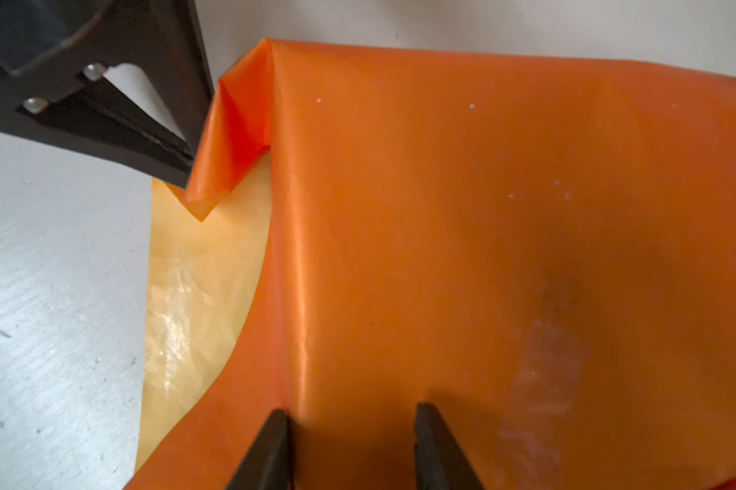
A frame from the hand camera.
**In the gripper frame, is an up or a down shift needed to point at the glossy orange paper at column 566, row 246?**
Up

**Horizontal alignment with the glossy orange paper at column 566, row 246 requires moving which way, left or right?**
Right

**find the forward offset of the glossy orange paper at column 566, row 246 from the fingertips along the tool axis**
About 34 mm

